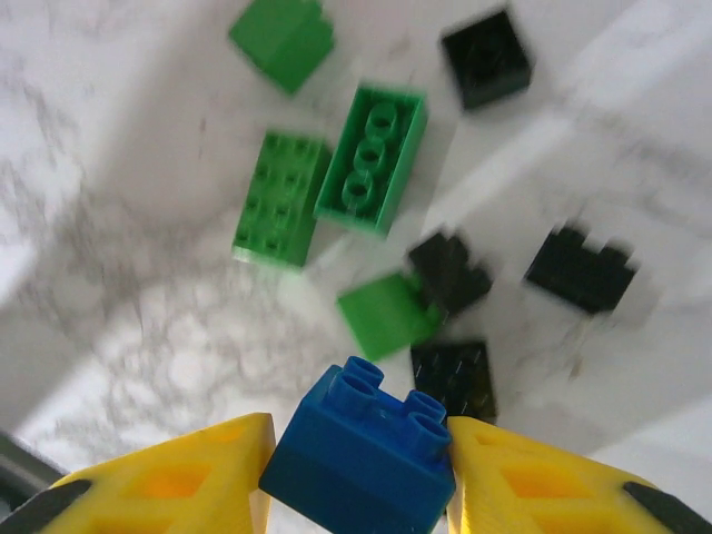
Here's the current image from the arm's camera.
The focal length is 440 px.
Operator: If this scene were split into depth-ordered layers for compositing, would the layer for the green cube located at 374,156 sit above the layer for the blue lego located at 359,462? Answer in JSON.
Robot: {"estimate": "no"}
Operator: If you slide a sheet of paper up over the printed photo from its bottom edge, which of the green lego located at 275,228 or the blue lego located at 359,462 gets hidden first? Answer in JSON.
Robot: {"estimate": "the blue lego"}
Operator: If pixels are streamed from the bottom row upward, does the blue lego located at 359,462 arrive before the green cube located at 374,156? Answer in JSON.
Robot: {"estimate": "yes"}
